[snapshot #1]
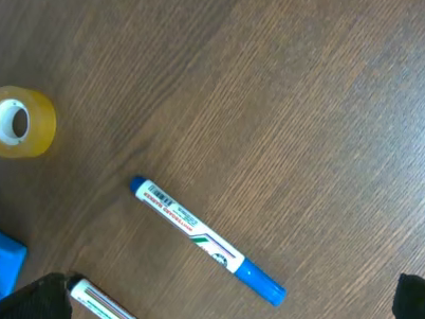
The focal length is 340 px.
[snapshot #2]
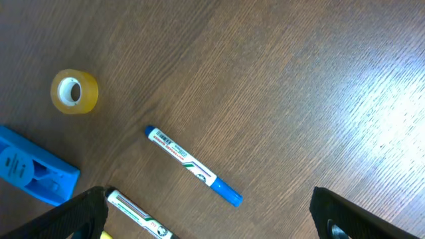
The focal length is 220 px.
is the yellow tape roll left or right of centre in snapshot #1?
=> left
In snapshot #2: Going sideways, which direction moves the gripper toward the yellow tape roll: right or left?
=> left
